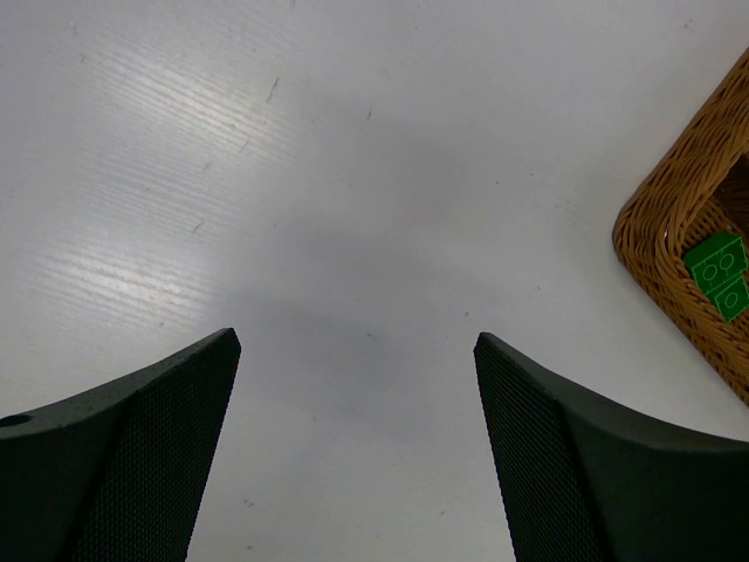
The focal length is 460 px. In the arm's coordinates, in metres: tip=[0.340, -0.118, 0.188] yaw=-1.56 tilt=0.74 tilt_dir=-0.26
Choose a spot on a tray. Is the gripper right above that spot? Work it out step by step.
Tray: at (667, 228)
Going straight down, the gripper lands at: (305, 266)
Offset right in the picture ≈ 0.240 m
Offset up in the picture ≈ 0.028 m
Picture right, in the arm's axes = (cos(yaw), sin(yaw)) = (cos(-1.56), sin(-1.56)) = (0.011, -1.000)
Picture up, in the arm's axes = (-sin(yaw), cos(yaw)) = (1.000, 0.011)
Move = offset right * picture right + offset up * picture up = 0.240 * (0.011, -1.000) + 0.028 * (1.000, 0.011) = (0.031, -0.240) m
Target = tip + move = (0.340, -0.118) + (0.031, -0.240) = (0.371, -0.358) m
Distance to move = sqrt(0.031^2 + (-0.240)^2) = 0.242 m
Lined up (within 0.02 m)? 0.242 >= 0.02, so no
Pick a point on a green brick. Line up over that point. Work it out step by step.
Green brick: at (722, 272)
Going straight down, the gripper lands at: (305, 266)
Offset right in the picture ≈ 0.325 m
Offset up in the picture ≈ -0.008 m
Picture right, in the arm's axes = (cos(yaw), sin(yaw)) = (cos(-1.56), sin(-1.56)) = (0.011, -1.000)
Picture up, in the arm's axes = (-sin(yaw), cos(yaw)) = (1.000, 0.011)
Move = offset right * picture right + offset up * picture up = 0.325 * (0.011, -1.000) + (-0.008) * (1.000, 0.011) = (-0.004, -0.325) m
Target = tip + move = (0.340, -0.118) + (-0.004, -0.325) = (0.336, -0.443) m
Distance to move = sqrt((-0.004)^2 + (-0.325)^2) = 0.325 m
Already lined up (within 0.02 m)? 0.325 >= 0.02, so no
